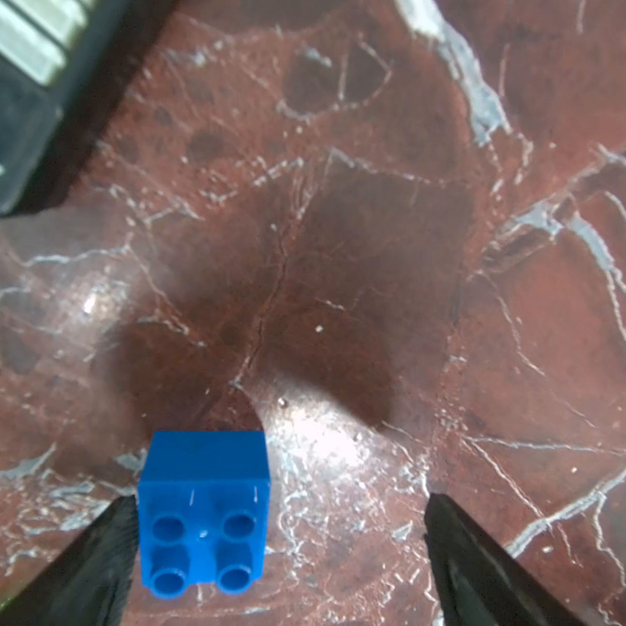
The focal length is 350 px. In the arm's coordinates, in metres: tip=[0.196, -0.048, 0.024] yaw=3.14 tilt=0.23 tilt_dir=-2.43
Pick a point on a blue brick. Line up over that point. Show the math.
Blue brick: at (206, 479)
Where the gripper would land: (272, 471)
Error right in the picture ≈ -0.019 m
Error up in the picture ≈ 0.017 m, after correcting for the viewing angle (in raw pixels, the point is below the landing spot)
Picture right, in the arm's axes = (cos(yaw), sin(yaw)) = (cos(3.14), sin(3.14)) = (-1.000, 0.002)
Picture up, in the arm's axes = (-sin(yaw), cos(yaw)) = (-0.002, -1.000)
Move = error right × picture right + error up × picture up = -0.019 × (-1.000, 0.002) + 0.017 × (-0.002, -1.000) = (0.019, -0.017) m
New position = tip + move = (0.196, -0.048) + (0.019, -0.017) = (0.215, -0.065) m
Length of the move = √(0.019² + (-0.017)²) = 0.025 m
Lined up to begin with (within 0.02 m)? 0.025 ≥ 0.02, so no
